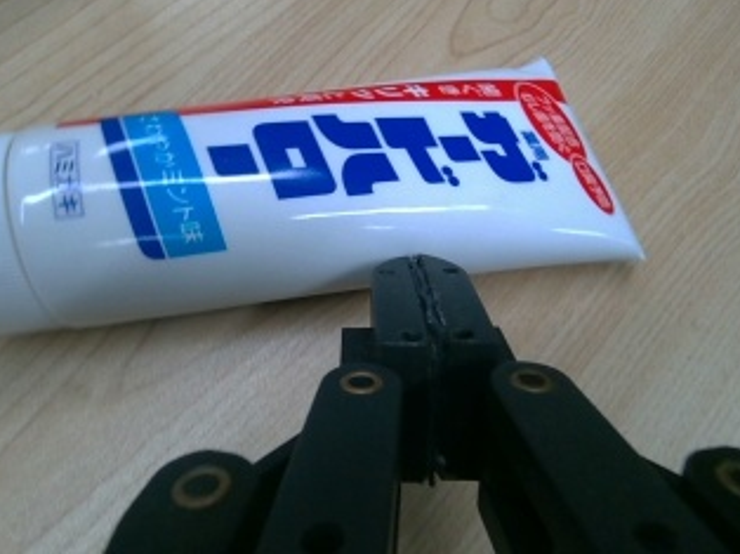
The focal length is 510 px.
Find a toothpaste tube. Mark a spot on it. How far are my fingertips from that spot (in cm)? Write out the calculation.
Where the fingertips would meet: pixel (404, 305), depth: about 11.4 cm
Toothpaste tube: pixel (133, 218), depth: about 9.7 cm
Ahead = object depth - fingertip depth = 9.7 - 11.4 = -1.7 cm
Right of the fingertips: about -5.3 cm
Down from the fingertips: about -1.8 cm
Straight-line distance = sqrt(ahead^2 + right^2 + down^2) = sqrt((-1.7)^2 + (-5.3)^2 + (-1.8)^2) = 5.8 cm
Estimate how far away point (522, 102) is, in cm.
12.6
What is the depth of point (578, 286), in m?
0.128
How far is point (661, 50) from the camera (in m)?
0.157
